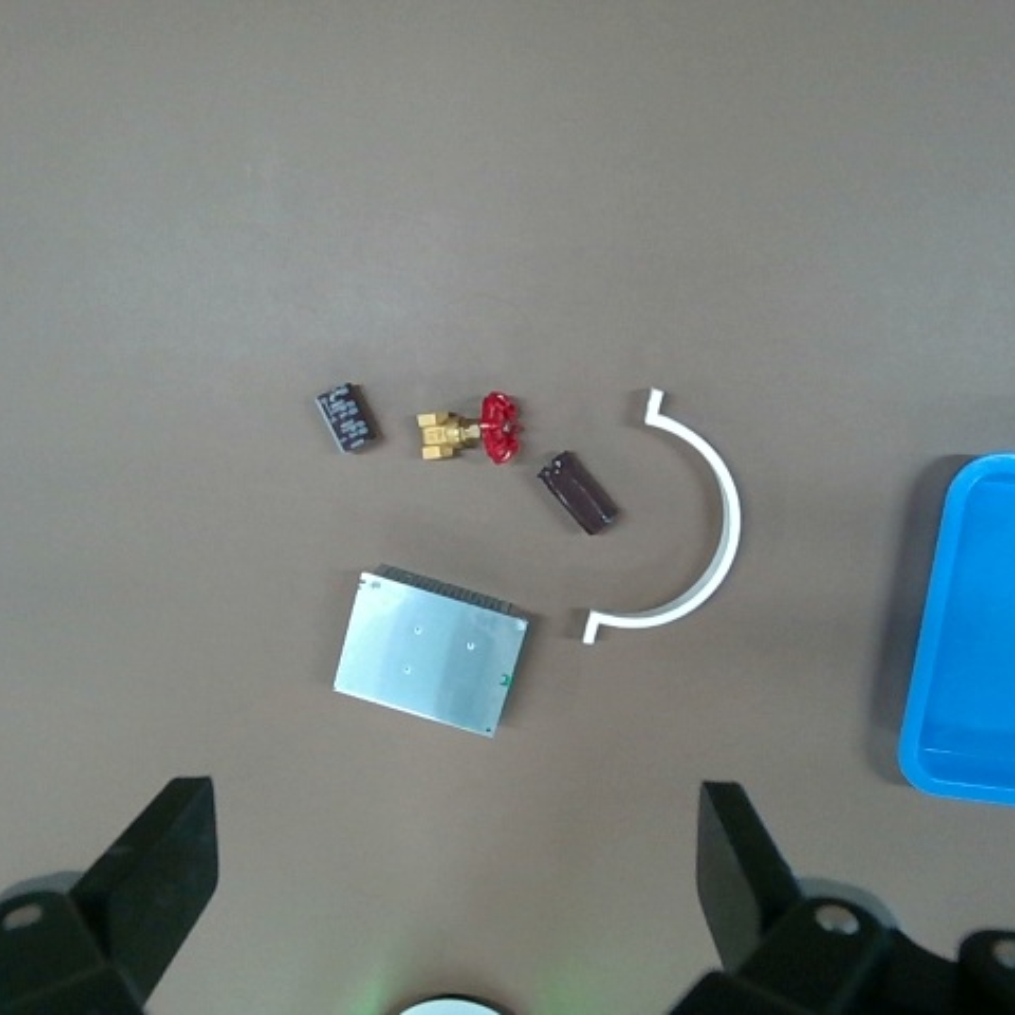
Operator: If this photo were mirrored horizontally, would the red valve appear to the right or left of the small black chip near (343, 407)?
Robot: left
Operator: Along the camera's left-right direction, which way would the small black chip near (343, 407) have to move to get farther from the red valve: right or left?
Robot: left
